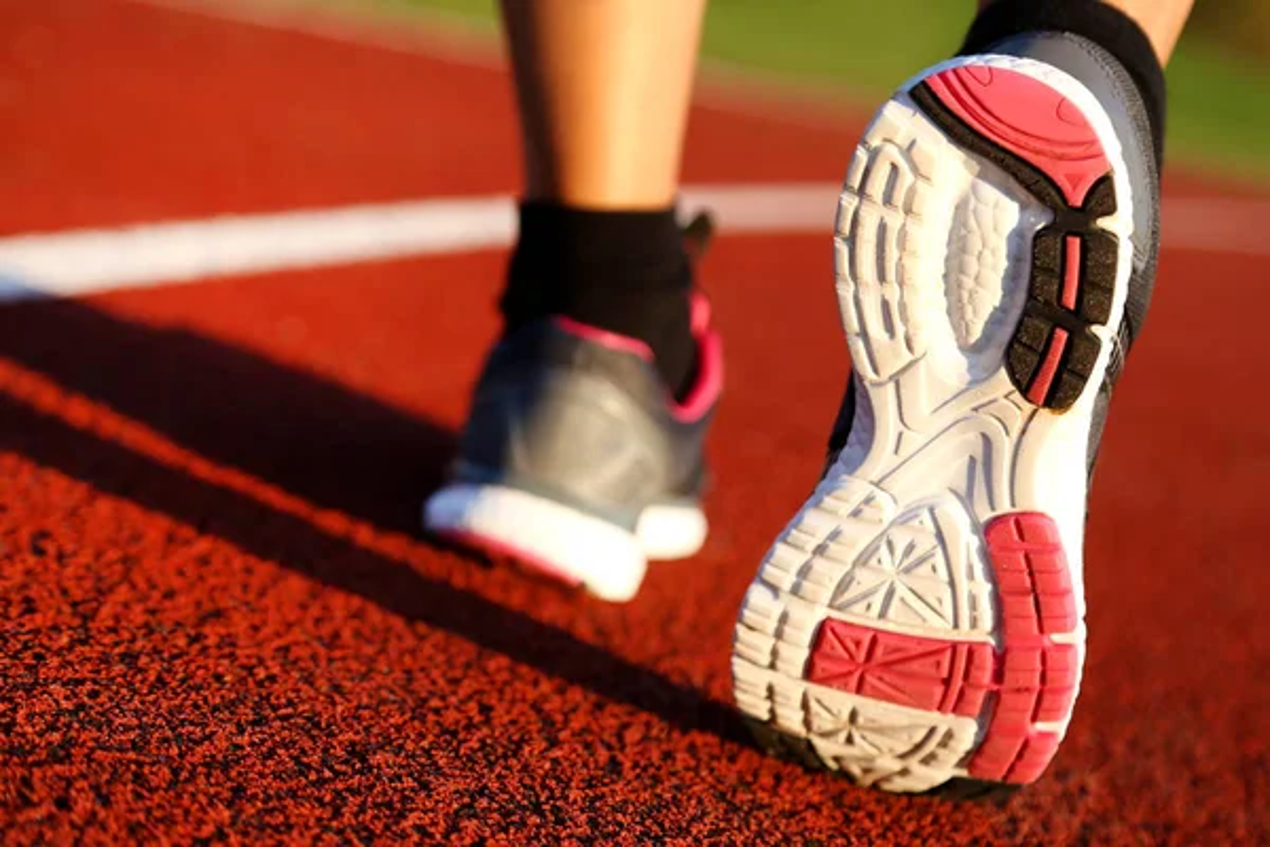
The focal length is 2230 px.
What's the actual width across the pink accent on shoe at (x=976, y=663) (cm)? -> 8.1 centimeters
What's the actual width across the gray running shoe at (x=583, y=456) (cm)? -> 9.8 centimeters
Can you estimate how far the gray running shoe at (x=583, y=456) is from the white midsole at (x=568, y=534) (cm)? -> 3.8 centimeters
Which has the lower depth value, the running shoe at (x=962, y=430) or the white midsole at (x=568, y=534)? -> the running shoe
Depth to the gray running shoe at (x=583, y=456), please. I need it in cm. -> 80.6 centimeters
